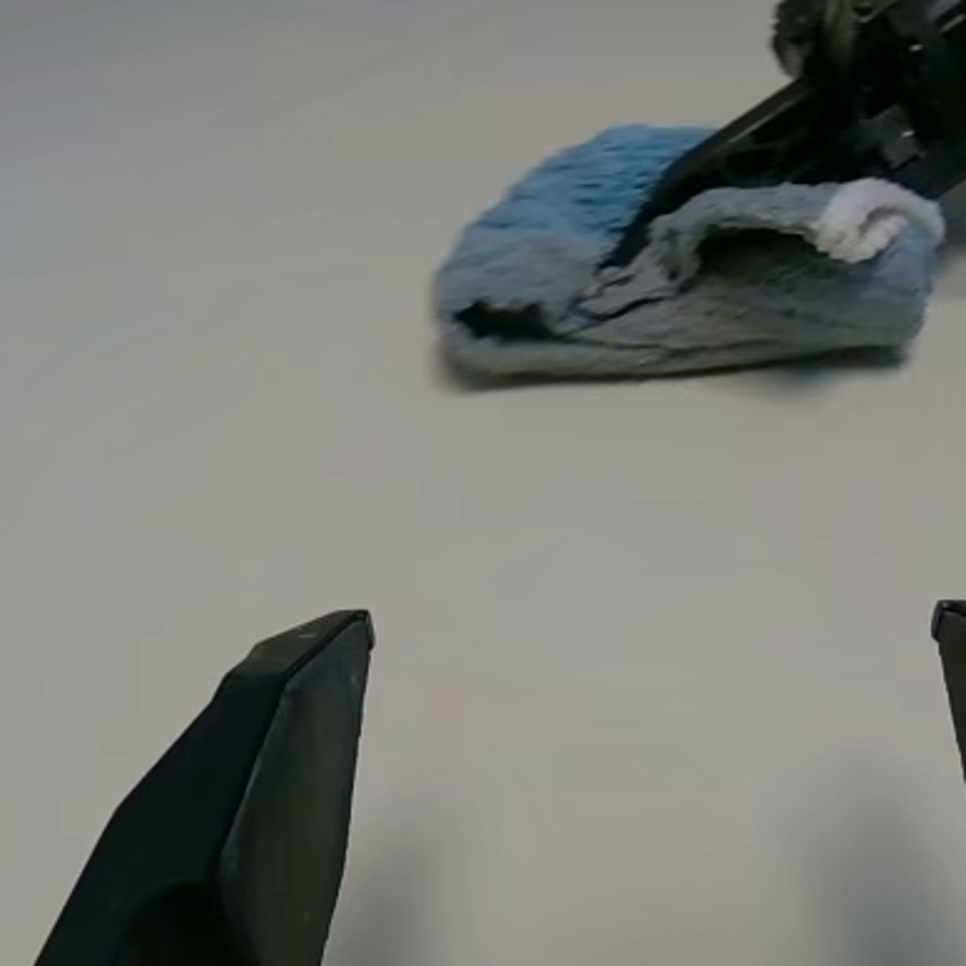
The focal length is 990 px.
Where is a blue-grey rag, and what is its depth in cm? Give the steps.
Position in the image: (755, 275)
Edge pixels: (451, 254), (936, 246)
Size in pixels = √((936 - 451)² + (254 - 246)²) = 485 px
True size ≈ 13.9 cm
Distance = focal length · true size / size in pixels = 990 · 13.9 / 485 = 28.4 cm
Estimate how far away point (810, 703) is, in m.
0.206
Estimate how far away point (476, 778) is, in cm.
20.1
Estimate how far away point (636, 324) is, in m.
0.286
